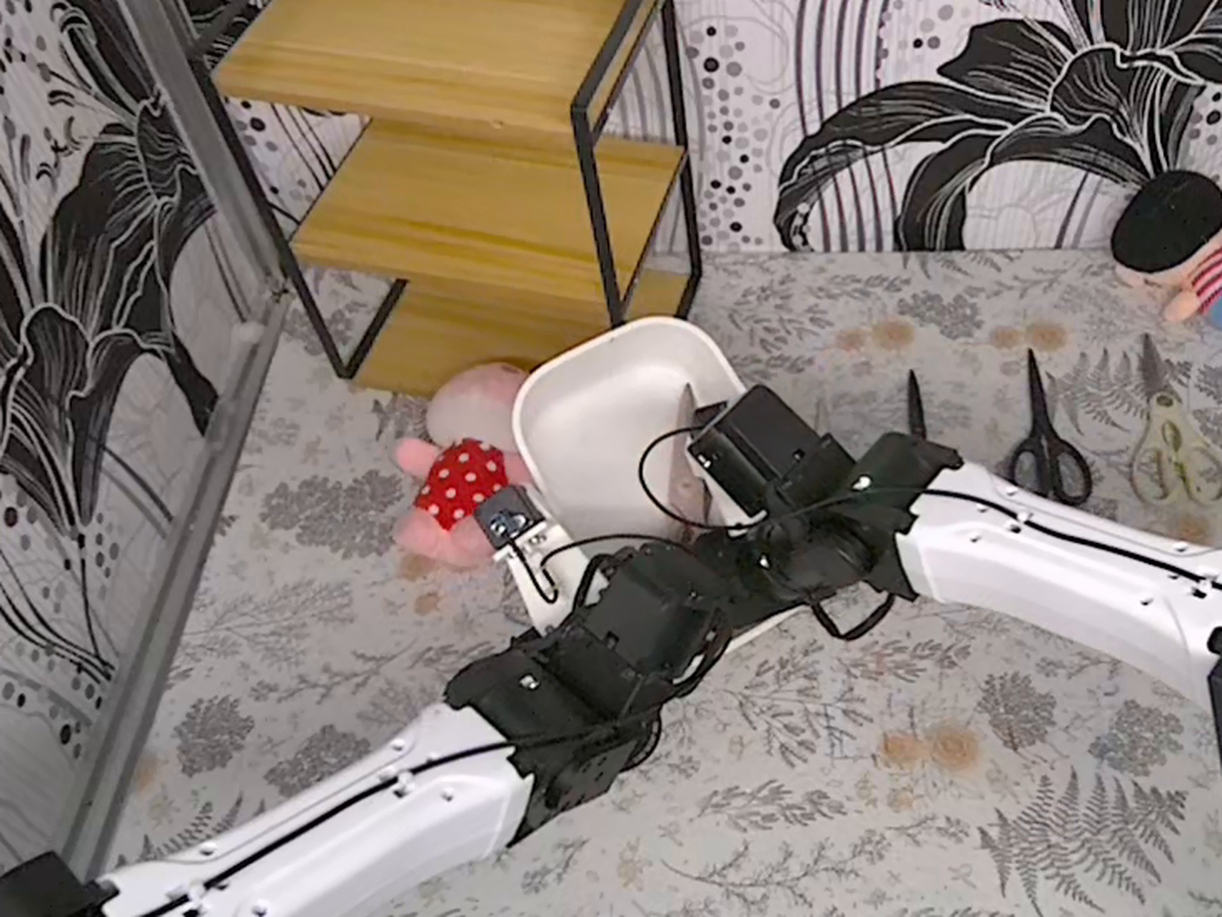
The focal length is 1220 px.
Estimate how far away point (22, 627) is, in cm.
88.9
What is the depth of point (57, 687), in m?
0.94
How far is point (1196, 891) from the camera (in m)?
0.85
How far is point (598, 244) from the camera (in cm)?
91.0
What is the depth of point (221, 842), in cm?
48.3
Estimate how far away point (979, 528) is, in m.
0.61
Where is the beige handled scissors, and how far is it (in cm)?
(1166, 461), 106.7 cm
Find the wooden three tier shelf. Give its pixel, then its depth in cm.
(449, 162), 106.8 cm
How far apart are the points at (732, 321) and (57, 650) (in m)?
0.62
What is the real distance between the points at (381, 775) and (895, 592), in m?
0.27
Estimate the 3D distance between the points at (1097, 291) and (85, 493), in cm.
91.3
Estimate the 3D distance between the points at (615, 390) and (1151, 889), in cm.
52.8
